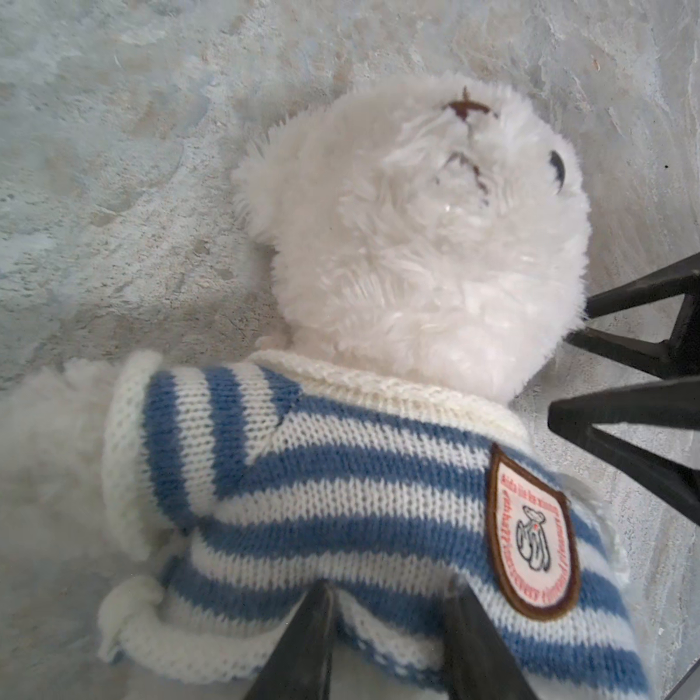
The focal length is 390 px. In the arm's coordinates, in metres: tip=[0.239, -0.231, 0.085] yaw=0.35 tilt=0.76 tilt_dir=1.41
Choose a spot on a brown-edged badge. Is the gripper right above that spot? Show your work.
Brown-edged badge: pixel (531, 532)
Going straight down, the gripper lands at: (383, 599)
Gap right in the picture: about 0.039 m
Gap up in the picture: about 0.013 m
Picture right, in the arm's axes = (cos(yaw), sin(yaw)) = (cos(0.35), sin(0.35)) = (0.939, 0.343)
Picture up, in the arm's axes = (-sin(yaw), cos(yaw)) = (-0.343, 0.939)
Move = gap right * picture right + gap up * picture up = 0.039 * (0.939, 0.343) + 0.013 * (-0.343, 0.939) = (0.032, 0.026) m
Goal = tip + move = (0.239, -0.231) + (0.032, 0.026) = (0.271, -0.205) m
Length of the move = sqrt(0.032^2 + 0.026^2) = 0.041 m
Lined up (within 0.02 m)? 0.041 >= 0.02, so no
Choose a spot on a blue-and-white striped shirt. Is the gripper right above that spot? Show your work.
Blue-and-white striped shirt: pixel (332, 485)
Going straight down, the gripper lands at: (383, 599)
Gap right in the picture: about -0.012 m
Gap up in the picture: about 0.025 m
Picture right, in the arm's axes = (cos(yaw), sin(yaw)) = (cos(0.35), sin(0.35)) = (0.939, 0.343)
Picture up, in the arm's axes = (-sin(yaw), cos(yaw)) = (-0.343, 0.939)
Move = gap right * picture right + gap up * picture up = -0.012 * (0.939, 0.343) + 0.025 * (-0.343, 0.939) = (-0.020, 0.019) m
Goal = tip + move = (0.239, -0.231) + (-0.020, 0.019) = (0.219, -0.212) m
Length of the move = sqrt((-0.020)^2 + 0.019^2) = 0.028 m
Lined up (within 0.02 m)? 0.028 >= 0.02, so no
